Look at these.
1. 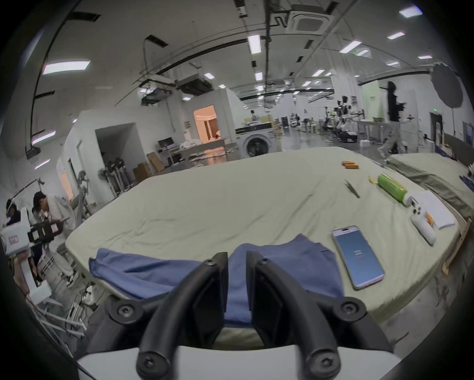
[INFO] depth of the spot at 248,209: 1.6 ft
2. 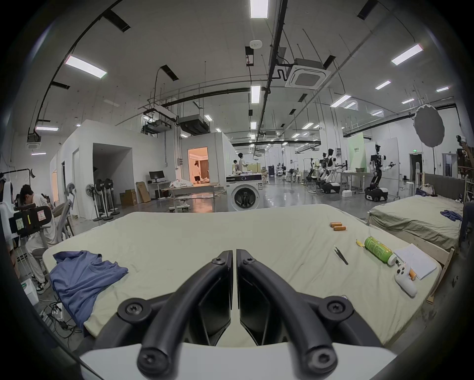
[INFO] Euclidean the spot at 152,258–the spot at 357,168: 18.2 ft
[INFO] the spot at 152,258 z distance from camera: 1.6 ft
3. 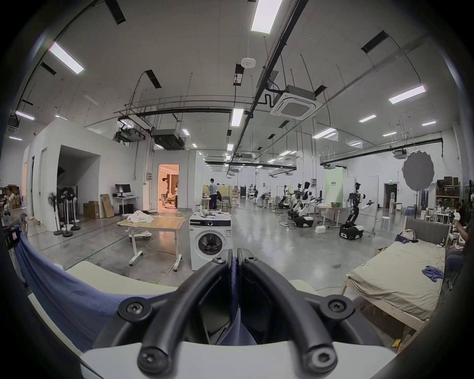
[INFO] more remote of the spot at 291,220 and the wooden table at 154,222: the spot at 291,220
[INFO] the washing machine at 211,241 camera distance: 6.4 ft
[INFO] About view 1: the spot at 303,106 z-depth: 20.9 ft
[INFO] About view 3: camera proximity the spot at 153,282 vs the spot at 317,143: the spot at 153,282
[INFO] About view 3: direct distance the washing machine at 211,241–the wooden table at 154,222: 2.9 ft
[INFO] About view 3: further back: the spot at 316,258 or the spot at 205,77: the spot at 205,77
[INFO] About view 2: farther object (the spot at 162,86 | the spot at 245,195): the spot at 162,86
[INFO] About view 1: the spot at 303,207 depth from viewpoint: 1.3 ft
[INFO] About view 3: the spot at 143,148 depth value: 18.2 ft
